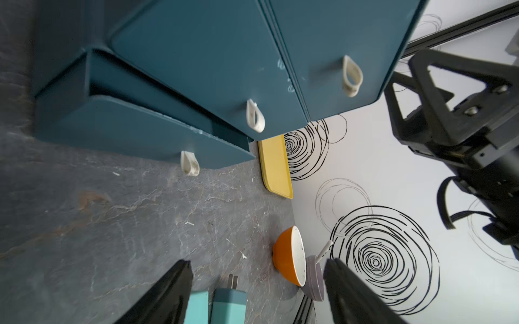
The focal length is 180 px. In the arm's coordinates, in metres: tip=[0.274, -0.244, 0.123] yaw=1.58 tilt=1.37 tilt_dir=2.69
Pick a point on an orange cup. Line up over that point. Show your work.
Orange cup: pixel (289, 260)
Where the gripper would land: (114, 275)
Offset right in the picture ≈ 0.301 m
Offset up in the picture ≈ 0.045 m
Picture right, in the arm's axes = (cos(yaw), sin(yaw)) = (cos(1.58), sin(1.58)) = (-0.009, 1.000)
Picture up, in the arm's axes = (-sin(yaw), cos(yaw)) = (-1.000, -0.009)
Move = offset right × picture right + offset up × picture up = 0.301 × (-0.009, 1.000) + 0.045 × (-1.000, -0.009) = (-0.048, 0.301) m
Goal = tip + move = (0.274, -0.244) + (-0.048, 0.301) = (0.226, 0.057) m
Distance to move = √((-0.048)² + 0.301²) = 0.305 m
Lined up to begin with (within 0.02 m)? 0.305 ≥ 0.02, so no
